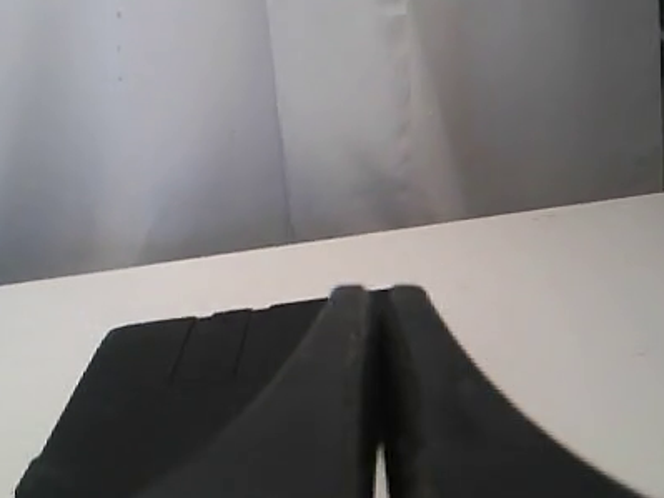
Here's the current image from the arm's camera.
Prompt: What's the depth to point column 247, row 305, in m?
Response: 0.67m from the camera.

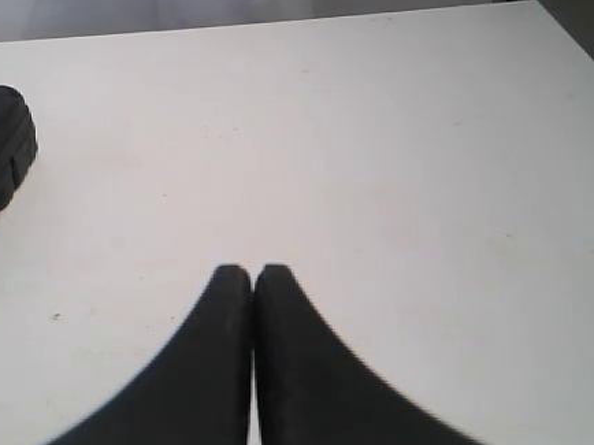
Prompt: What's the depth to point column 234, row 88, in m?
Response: 0.56m from the camera.

